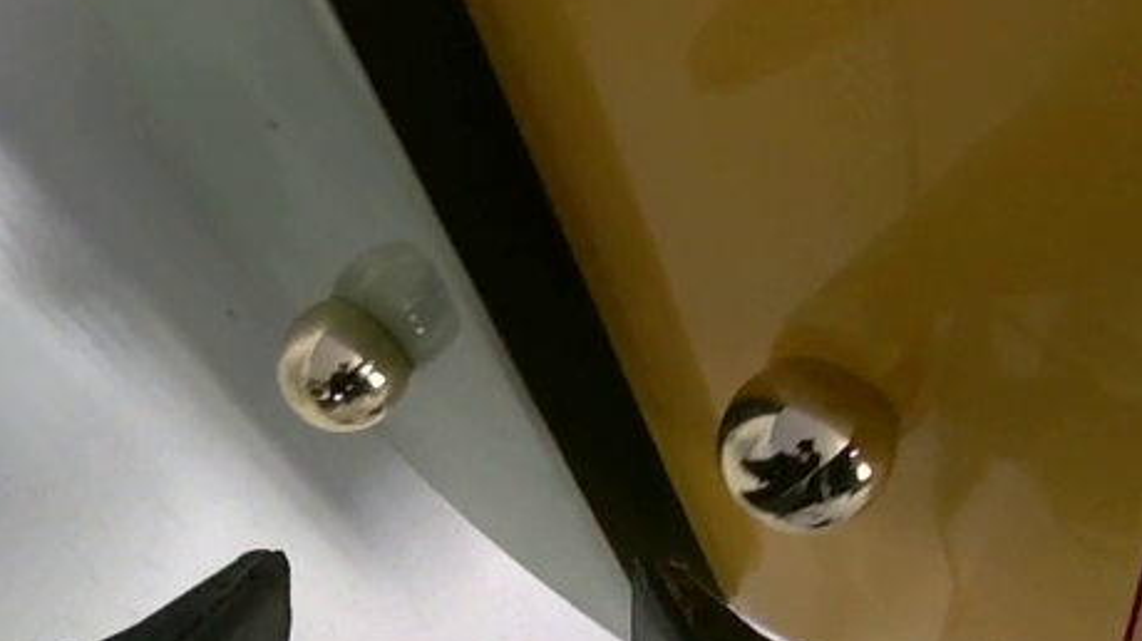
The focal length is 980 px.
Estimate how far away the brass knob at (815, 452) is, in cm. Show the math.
Actual size: about 2.1 cm
Opposite edges: (727, 408), (880, 485)
Size in the image = sqrt((880 - 727)^2 + (485 - 408)^2) = 171 px
Distance = focal length * actual size / size in the image = 980 * 2.1 / 171 = 12.0 cm
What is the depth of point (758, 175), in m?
0.10
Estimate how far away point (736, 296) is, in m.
0.12
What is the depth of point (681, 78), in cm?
9.8
